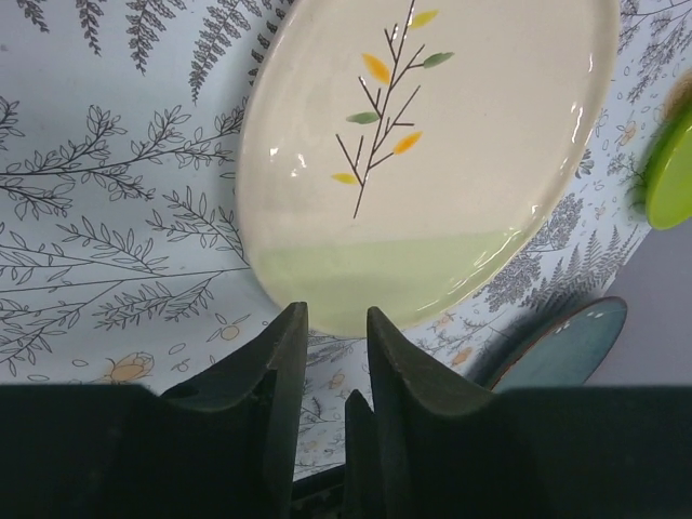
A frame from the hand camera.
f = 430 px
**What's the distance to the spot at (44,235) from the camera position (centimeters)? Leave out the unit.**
14.3

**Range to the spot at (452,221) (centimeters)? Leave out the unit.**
24.0

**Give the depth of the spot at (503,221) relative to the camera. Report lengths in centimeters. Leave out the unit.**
26.7

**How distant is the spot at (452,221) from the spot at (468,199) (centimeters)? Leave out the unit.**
1.5

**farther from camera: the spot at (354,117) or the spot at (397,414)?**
spot at (354,117)

